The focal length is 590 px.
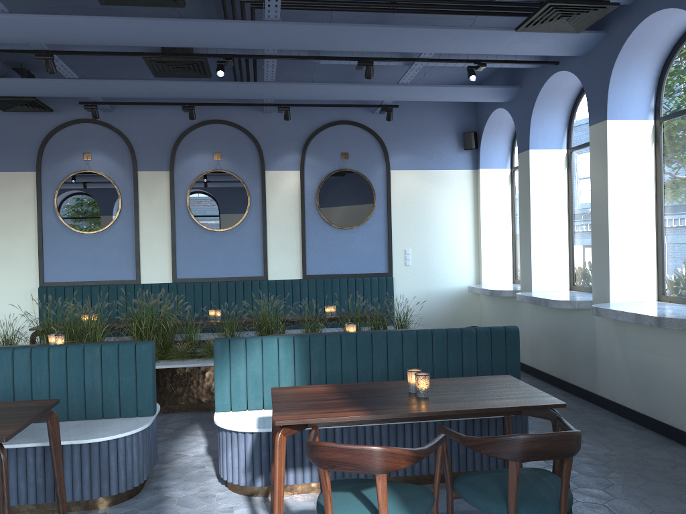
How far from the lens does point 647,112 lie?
5.49 m

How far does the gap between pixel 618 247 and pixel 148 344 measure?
164 inches

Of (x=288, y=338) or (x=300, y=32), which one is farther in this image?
(x=300, y=32)

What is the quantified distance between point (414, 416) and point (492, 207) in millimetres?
6268

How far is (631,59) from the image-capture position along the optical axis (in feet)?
17.3

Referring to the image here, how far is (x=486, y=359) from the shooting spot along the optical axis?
4302 millimetres

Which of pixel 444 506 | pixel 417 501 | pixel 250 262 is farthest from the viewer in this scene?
pixel 250 262

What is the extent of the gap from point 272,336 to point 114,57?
473cm

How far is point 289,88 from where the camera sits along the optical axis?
22.5 ft

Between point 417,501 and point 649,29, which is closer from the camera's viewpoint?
point 417,501

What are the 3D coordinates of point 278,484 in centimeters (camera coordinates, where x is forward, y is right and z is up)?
(275, -30, -106)

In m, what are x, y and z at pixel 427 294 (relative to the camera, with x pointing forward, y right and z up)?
(8.63, 1.22, -0.55)

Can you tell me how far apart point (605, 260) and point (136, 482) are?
14.3 ft

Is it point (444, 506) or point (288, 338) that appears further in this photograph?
point (288, 338)

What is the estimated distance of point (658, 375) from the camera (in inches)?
189

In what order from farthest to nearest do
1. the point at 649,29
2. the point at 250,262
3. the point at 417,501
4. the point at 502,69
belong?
the point at 250,262, the point at 502,69, the point at 649,29, the point at 417,501

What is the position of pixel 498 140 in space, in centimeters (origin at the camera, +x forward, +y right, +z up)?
(855, 223, 168)

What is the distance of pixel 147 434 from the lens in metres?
3.89

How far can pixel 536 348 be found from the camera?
696 centimetres

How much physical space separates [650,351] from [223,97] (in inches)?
205

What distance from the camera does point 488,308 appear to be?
27.6 ft

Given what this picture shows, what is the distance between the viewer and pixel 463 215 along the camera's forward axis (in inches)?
342

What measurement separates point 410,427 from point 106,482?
190cm
